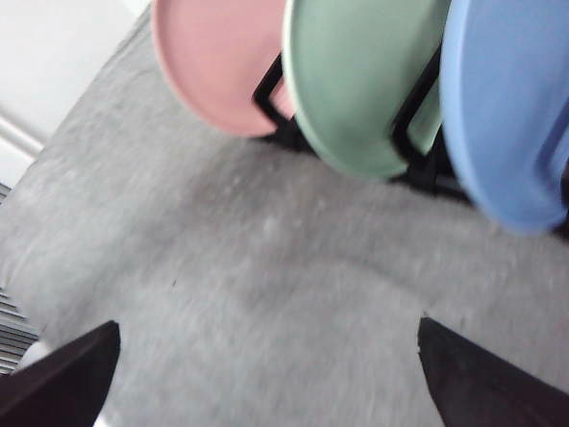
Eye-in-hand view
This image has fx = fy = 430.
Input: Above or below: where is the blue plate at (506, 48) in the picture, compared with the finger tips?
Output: Above.
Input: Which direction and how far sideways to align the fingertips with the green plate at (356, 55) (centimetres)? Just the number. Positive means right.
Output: +6.8
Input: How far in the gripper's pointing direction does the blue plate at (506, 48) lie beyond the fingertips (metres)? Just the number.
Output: 0.181
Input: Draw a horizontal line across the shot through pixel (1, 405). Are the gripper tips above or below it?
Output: Above.
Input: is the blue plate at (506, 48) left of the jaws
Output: No.
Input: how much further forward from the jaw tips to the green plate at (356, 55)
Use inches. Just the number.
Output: 10.5
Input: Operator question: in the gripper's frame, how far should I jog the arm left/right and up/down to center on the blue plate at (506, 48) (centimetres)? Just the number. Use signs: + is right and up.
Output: [+14.3, +7.9]
